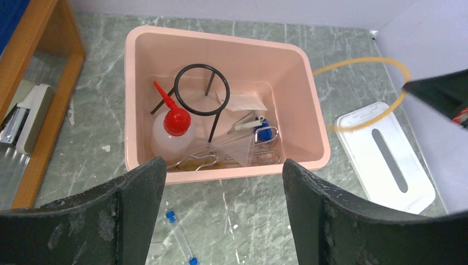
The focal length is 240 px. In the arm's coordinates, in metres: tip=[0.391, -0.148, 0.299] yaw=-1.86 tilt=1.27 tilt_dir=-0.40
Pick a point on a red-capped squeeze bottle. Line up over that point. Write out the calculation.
Red-capped squeeze bottle: at (173, 127)
Spot straight below the gripper: (171, 201)
Gap right in the image ≈ -0.022 m
Gap up in the image ≈ 0.078 m
Image right, in the arm's axes = (cos(yaw), sin(yaw)) = (cos(-1.86), sin(-1.86)) = (-0.285, -0.958)
Image up, in the arm's axes = (-sin(yaw), cos(yaw)) = (0.958, -0.285)
Move = gap right · image right + gap up · image up = -0.022 · (-0.285, -0.958) + 0.078 · (0.958, -0.285) = (0.081, -0.001) m
Target = tip + move = (0.391, -0.148) + (0.081, -0.001) = (0.472, -0.149) m
Distance to move = √(0.081² + (-0.001)²) = 0.081 m
Already lined up (within 0.02 m)? 0.081 ≥ 0.02, so no
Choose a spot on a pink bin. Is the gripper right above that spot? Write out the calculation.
Pink bin: at (264, 66)
Spot straight below the gripper: (171, 201)
Gap right in the image ≈ 0.131 m
Gap up in the image ≈ 0.238 m
Image right, in the arm's axes = (cos(yaw), sin(yaw)) = (cos(-1.86), sin(-1.86)) = (-0.285, -0.958)
Image up, in the arm's axes = (-sin(yaw), cos(yaw)) = (0.958, -0.285)
Move = gap right · image right + gap up · image up = 0.131 · (-0.285, -0.958) + 0.238 · (0.958, -0.285) = (0.191, -0.193) m
Target = tip + move = (0.391, -0.148) + (0.191, -0.193) = (0.582, -0.341) m
Distance to move = √(0.191² + (-0.193)²) = 0.272 m
Lined up (within 0.02 m)? 0.272 ≥ 0.02, so no
